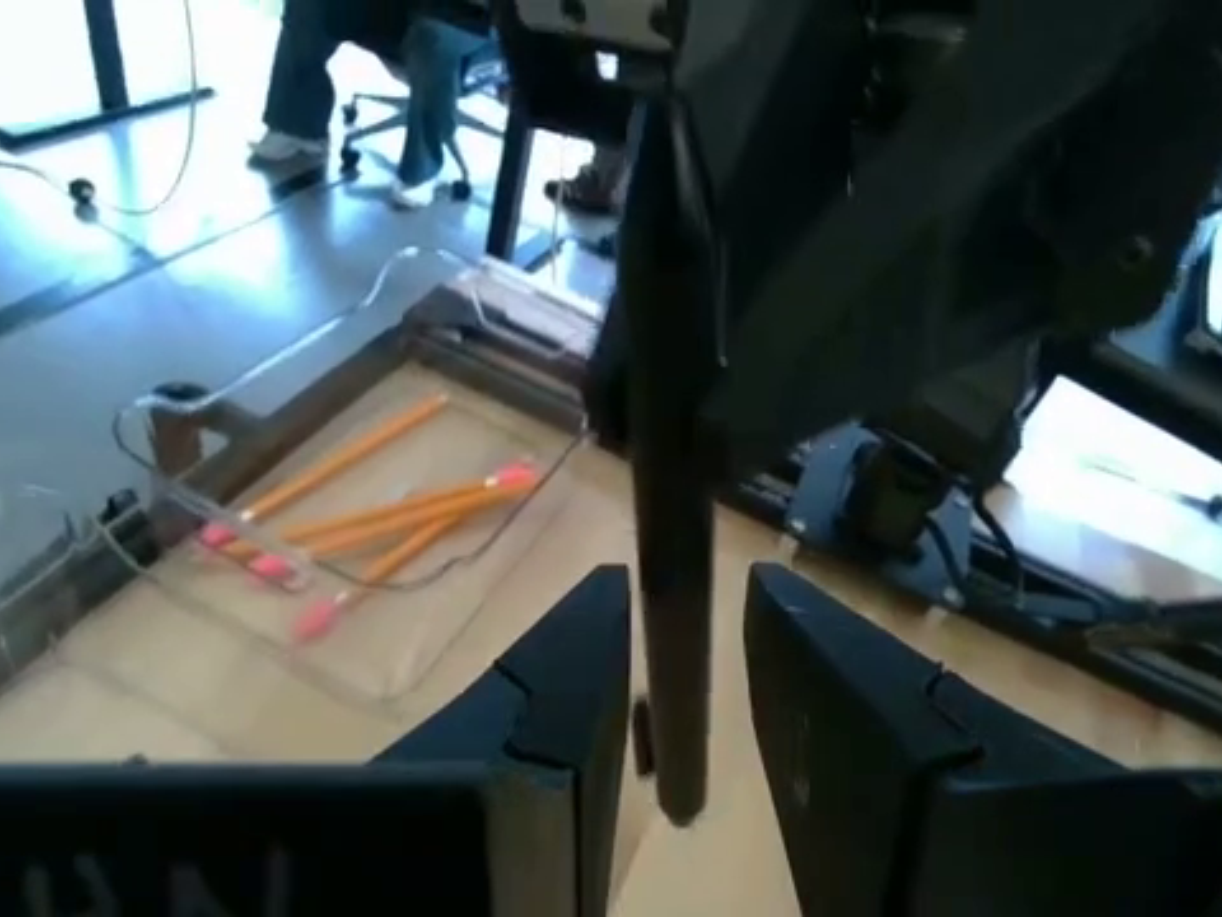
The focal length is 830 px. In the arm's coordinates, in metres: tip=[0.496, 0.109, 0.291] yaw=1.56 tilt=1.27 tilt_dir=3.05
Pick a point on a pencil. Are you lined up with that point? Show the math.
Pencil: pixel (327, 612)
Going straight down, the gripper lands at: (689, 611)
Gap right in the image ≈ -0.091 m
Gap up in the image ≈ 0.222 m
Image right, in the arm's axes = (cos(yaw), sin(yaw)) = (cos(1.56), sin(1.56)) = (0.011, 1.000)
Image up, in the arm's axes = (-sin(yaw), cos(yaw)) = (-1.000, 0.011)
Move = gap right × image right + gap up × image up = -0.091 × (0.011, 1.000) + 0.222 × (-1.000, 0.011) = (-0.223, -0.089) m
Target = tip + move = (0.496, 0.109) + (-0.223, -0.089) = (0.273, 0.020) m
Distance to move = √((-0.223)² + (-0.089)²) = 0.240 m
Lined up (within 0.02 m)? 0.240 ≥ 0.02, so no
